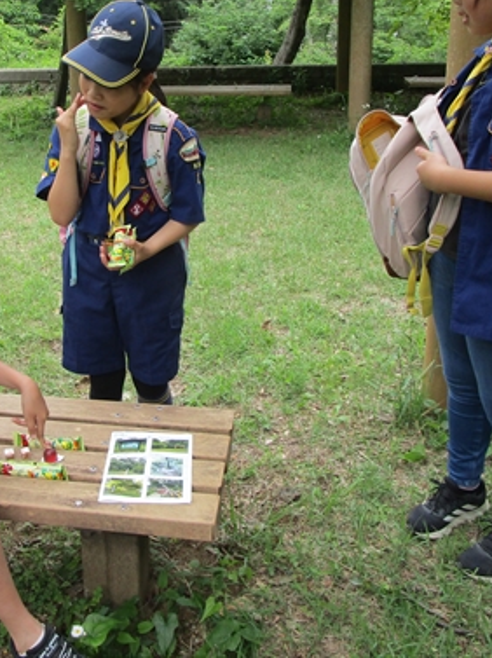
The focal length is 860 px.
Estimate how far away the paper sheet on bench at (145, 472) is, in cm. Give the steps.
Opposite edges: (103, 467), (192, 467)
True span ≈ 24.9 cm
Span in pixels = 192 − 103 = 89 px
Depth = focal length × true span ÷ span in pixels = 860 × 24.9 ÷ 89 = 240.6 cm
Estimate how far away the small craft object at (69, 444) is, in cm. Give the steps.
Opposite edges: (50, 443), (84, 443)
True span ≈ 10.2 cm
Span in pixels = 84 − 50 = 34 px
Depth = focal length × true span ÷ span in pixels = 860 × 10.2 ÷ 34 = 258.0 cm
